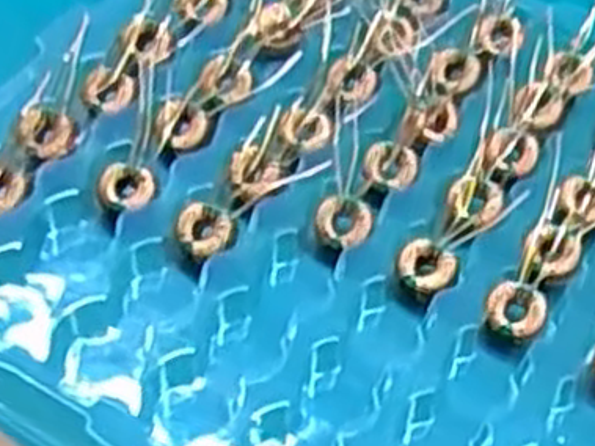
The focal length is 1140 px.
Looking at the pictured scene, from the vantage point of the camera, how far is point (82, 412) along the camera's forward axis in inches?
14.11

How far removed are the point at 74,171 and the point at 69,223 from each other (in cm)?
2.1

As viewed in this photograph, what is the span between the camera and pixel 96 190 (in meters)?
0.421

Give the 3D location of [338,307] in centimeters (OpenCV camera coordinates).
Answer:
(1.5, 3.0, 40.2)

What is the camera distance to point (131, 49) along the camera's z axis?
1.531 ft

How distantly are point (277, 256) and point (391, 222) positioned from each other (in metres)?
0.044

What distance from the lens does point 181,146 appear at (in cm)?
43.8

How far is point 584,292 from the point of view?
40.7 centimetres

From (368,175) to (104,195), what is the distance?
10.0cm

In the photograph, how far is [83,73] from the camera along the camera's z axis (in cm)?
45.0

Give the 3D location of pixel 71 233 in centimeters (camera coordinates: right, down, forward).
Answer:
(-8.2, 0.4, 41.5)

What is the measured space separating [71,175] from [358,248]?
110mm

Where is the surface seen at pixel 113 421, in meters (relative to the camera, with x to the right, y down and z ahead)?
(-0.058, 0.063, 0.358)

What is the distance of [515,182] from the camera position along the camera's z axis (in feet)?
1.418

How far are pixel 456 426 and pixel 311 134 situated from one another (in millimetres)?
133

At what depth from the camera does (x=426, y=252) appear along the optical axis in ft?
1.337

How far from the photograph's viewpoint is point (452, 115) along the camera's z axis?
1.496 feet

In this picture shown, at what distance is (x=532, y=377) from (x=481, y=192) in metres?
0.079
